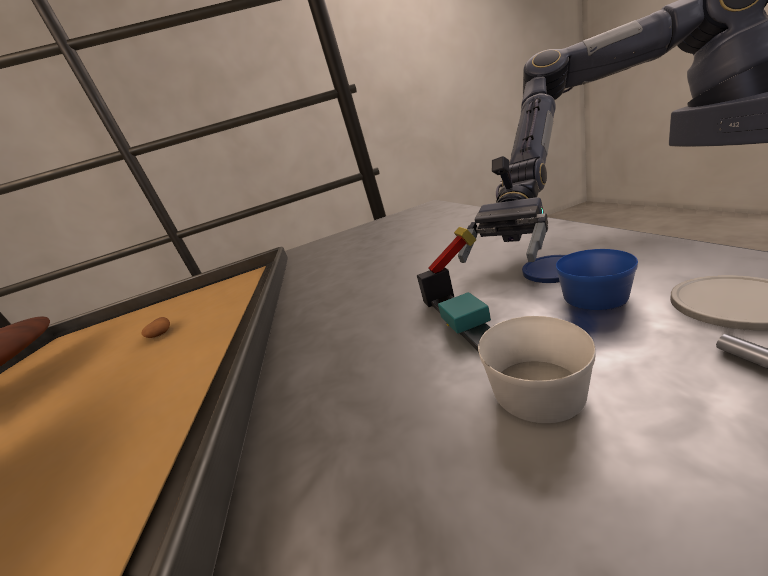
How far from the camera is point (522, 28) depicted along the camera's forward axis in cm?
249.3

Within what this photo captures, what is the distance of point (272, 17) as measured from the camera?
6.893 ft

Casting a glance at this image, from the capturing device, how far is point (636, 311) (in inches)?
14.54

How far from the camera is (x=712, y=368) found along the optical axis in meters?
0.275

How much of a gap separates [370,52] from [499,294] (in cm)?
255.9

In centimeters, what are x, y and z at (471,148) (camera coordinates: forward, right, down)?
(271.7, 78.1, -124.4)

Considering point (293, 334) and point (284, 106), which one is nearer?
point (293, 334)

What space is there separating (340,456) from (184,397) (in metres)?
0.294

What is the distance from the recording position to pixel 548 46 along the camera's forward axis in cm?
258.6

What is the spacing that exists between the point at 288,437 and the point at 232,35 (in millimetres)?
2734

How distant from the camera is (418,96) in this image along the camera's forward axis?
247.8 cm

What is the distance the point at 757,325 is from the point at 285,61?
9.024ft

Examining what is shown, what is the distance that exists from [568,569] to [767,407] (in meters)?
0.205

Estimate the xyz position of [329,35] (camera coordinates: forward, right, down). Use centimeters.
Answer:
(128.6, -23.0, -106.6)

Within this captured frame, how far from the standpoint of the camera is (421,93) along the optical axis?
247.6cm

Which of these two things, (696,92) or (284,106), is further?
(284,106)

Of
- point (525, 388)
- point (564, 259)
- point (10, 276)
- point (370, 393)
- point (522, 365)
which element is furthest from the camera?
point (10, 276)

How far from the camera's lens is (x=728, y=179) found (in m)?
2.048

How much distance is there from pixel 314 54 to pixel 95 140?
1.636 metres

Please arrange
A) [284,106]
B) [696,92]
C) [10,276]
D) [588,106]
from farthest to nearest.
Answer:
[588,106], [10,276], [284,106], [696,92]

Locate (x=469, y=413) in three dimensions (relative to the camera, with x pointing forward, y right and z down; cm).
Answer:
(30.6, 8.6, 12.6)

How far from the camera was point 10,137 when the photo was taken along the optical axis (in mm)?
1990

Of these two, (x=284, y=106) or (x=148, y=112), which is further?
(x=148, y=112)
